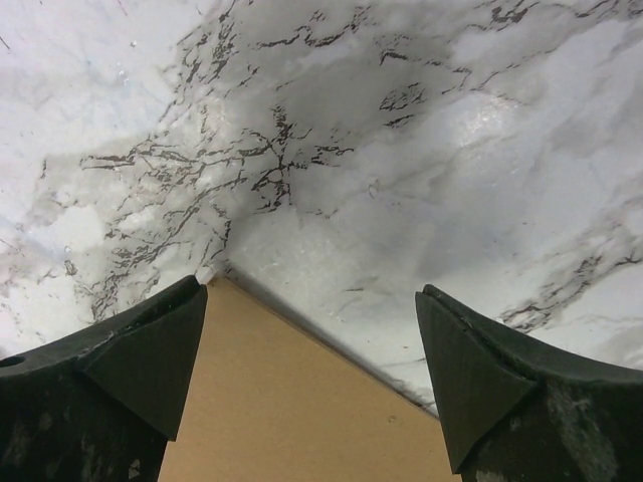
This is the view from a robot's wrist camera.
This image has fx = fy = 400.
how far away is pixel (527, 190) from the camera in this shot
Estimated at 0.136 meters.
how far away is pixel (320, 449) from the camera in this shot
Estimated at 0.214 meters.
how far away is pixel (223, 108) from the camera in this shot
Estimated at 0.130 meters.
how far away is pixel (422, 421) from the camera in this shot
Estimated at 0.197 meters.
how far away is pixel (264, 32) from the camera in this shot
Estimated at 0.118 meters.
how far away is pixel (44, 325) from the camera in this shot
Estimated at 0.184 meters.
